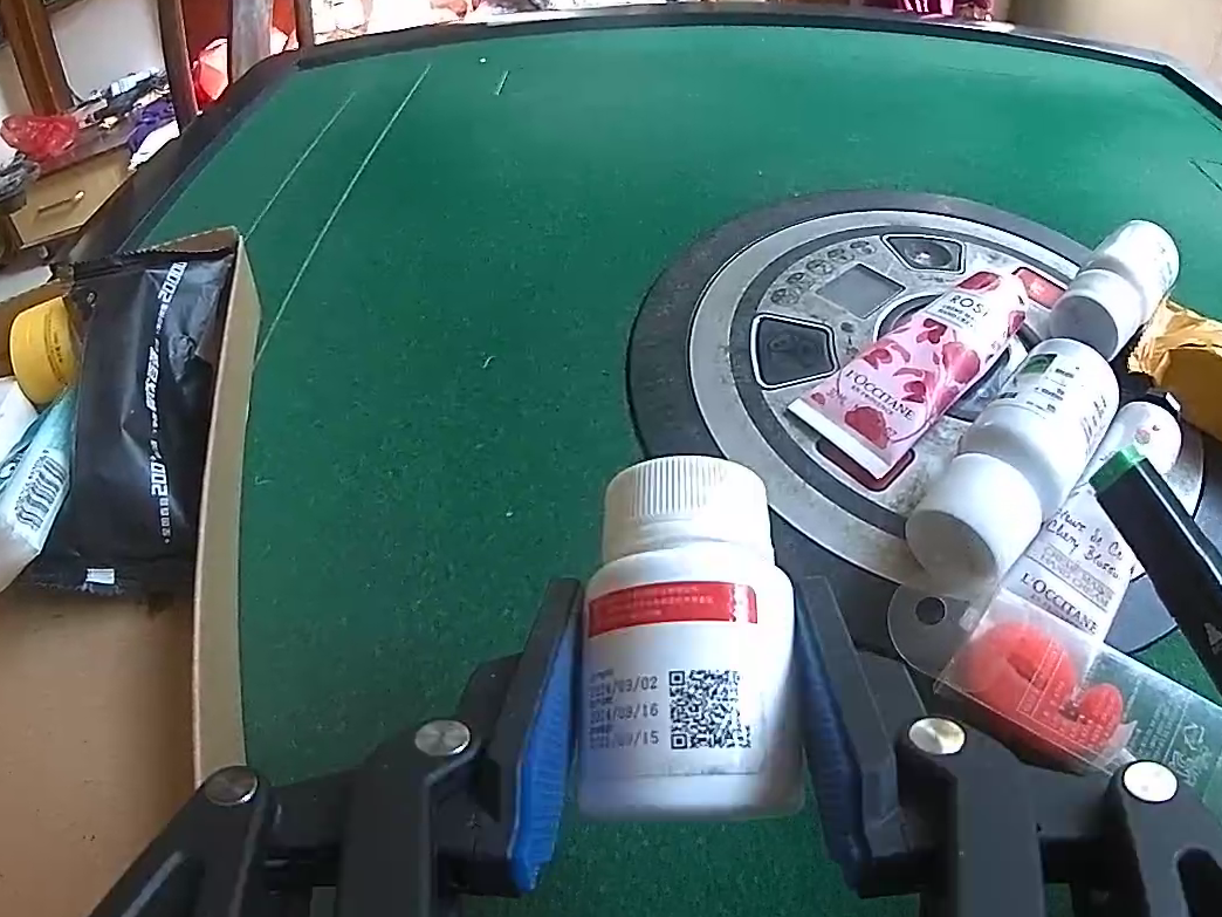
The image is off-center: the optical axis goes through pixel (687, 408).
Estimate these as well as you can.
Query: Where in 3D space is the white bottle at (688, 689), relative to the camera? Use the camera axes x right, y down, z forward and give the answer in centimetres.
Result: 0.0, 3.7, 9.1
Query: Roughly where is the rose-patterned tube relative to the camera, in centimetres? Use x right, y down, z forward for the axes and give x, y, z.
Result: 6.5, -1.0, 21.2
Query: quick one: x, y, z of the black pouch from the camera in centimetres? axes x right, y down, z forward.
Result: -17.2, -3.2, 18.2
